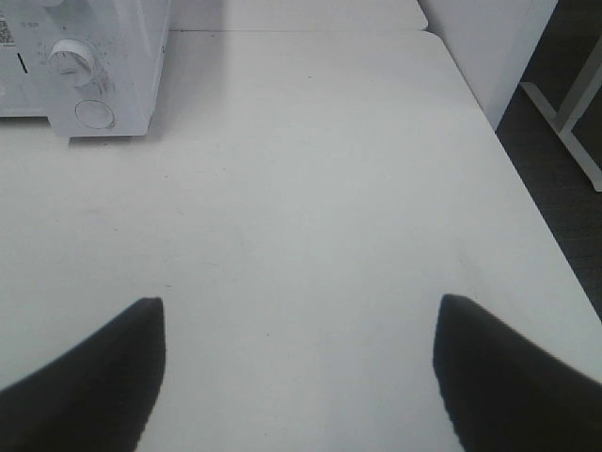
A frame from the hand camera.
1. Is the spot at pixel (261, 241) at less than 70 cm from the camera?
A. No
B. Yes
B.
2. Is the spot at pixel (394, 257) at less than 20 cm from the camera?
A. Yes
B. No
B.
3. Is the spot at pixel (173, 414) at less than 23 cm from the camera?
A. Yes
B. No
B.
4. Is the spot at pixel (287, 265) at less than 20 cm from the camera?
A. No
B. Yes
A.
5. Is the spot at pixel (307, 137) at less than 23 cm from the camera?
A. Yes
B. No
B.
6. Is the spot at pixel (536, 375) at less than 10 cm from the camera?
A. Yes
B. No
A.
7. Estimate the distance that separates the spot at pixel (536, 375) and the spot at pixel (307, 137).
A. 5 cm
B. 47 cm
C. 23 cm
D. 11 cm
B.
8. Estimate the true distance between the spot at pixel (329, 263) and the spot at pixel (261, 241).
A. 7 cm
B. 19 cm
C. 11 cm
A.
